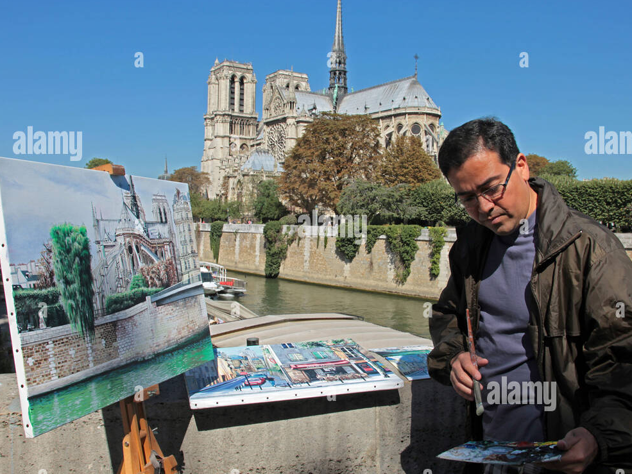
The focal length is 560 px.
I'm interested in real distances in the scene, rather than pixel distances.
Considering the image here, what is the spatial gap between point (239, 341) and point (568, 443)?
3.11m

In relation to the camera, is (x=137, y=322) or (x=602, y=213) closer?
(x=137, y=322)

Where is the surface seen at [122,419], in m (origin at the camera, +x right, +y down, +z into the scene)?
(-0.82, 0.77, 2.39)

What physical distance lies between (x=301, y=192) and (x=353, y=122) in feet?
20.0

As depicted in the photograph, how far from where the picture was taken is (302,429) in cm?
274

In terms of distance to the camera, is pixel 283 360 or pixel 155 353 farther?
pixel 283 360

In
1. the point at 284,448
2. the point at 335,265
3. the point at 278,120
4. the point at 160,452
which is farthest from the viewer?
the point at 278,120

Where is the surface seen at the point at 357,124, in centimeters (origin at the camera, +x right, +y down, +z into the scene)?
(290, -787, 3987)

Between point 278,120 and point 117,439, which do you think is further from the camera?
point 278,120

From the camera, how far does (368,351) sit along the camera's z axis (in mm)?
3405

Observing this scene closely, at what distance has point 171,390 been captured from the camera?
264 cm

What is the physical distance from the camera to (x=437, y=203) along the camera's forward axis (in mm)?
32929

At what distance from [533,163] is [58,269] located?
60631 mm

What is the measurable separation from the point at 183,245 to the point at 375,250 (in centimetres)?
2844

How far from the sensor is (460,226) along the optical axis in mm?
2299

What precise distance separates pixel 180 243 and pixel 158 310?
1.30 feet

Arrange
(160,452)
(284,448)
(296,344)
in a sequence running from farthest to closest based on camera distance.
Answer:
(296,344) → (284,448) → (160,452)

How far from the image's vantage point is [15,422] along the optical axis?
2363 mm

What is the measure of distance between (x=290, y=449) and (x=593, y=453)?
1.55 meters

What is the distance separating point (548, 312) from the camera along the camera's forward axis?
5.80 ft

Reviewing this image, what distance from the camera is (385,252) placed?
30331mm

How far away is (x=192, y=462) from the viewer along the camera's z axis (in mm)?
2603

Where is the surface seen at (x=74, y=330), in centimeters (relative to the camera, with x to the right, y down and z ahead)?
(-87, 34, 205)
